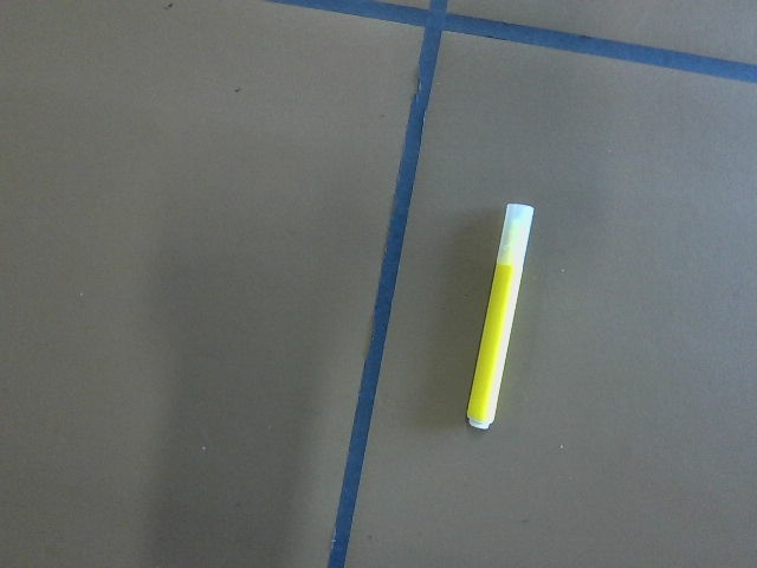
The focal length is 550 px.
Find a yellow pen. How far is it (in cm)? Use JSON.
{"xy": [498, 316], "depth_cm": 31.9}
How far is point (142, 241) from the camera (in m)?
0.335
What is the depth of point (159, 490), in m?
0.340
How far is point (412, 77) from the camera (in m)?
0.326
